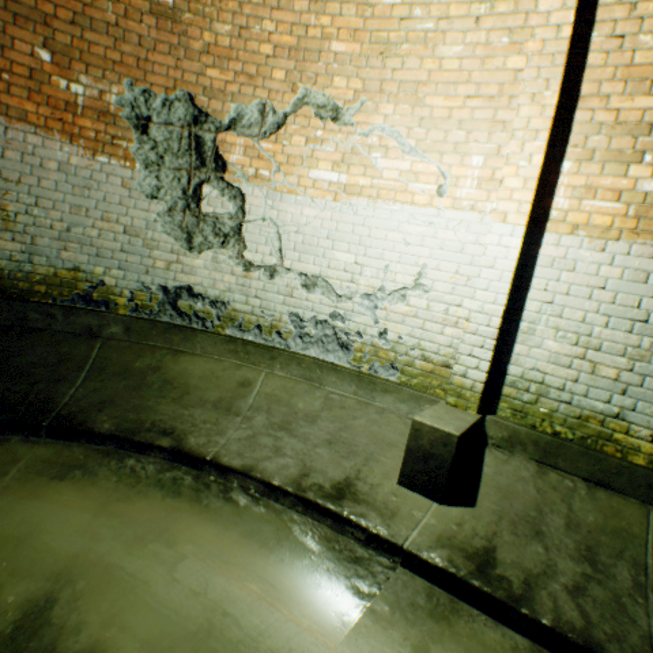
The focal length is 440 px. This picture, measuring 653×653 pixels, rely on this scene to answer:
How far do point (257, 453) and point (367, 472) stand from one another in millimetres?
860

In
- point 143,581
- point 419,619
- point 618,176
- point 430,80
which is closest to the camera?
point 143,581

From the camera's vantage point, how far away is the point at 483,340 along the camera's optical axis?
3.58 meters

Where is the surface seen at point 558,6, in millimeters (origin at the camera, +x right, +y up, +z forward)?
(1583, 2192, 2975)

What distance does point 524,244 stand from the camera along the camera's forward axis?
3558 millimetres

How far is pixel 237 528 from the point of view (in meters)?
2.65

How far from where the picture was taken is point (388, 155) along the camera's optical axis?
13.2ft

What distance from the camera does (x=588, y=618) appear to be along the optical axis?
2.34 metres

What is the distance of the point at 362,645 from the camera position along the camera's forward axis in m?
2.02

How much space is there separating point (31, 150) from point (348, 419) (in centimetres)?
386

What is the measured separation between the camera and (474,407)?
3635 millimetres

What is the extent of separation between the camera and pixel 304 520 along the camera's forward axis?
9.46 ft

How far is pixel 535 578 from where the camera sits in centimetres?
257

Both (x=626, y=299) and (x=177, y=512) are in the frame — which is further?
(x=626, y=299)

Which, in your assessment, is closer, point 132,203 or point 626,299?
point 626,299

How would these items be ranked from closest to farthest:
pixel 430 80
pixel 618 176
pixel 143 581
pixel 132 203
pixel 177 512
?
1. pixel 143 581
2. pixel 177 512
3. pixel 618 176
4. pixel 430 80
5. pixel 132 203

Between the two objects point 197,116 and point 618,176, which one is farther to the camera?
point 197,116

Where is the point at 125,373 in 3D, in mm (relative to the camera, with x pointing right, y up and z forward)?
(-1900, -441, 4088)

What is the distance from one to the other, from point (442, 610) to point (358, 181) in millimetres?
3440

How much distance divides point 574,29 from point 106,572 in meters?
4.45

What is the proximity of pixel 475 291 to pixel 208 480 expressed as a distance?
8.33 feet

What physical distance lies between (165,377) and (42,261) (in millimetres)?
1696

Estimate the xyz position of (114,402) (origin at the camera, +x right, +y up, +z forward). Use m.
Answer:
(-1.80, -0.64, 3.68)
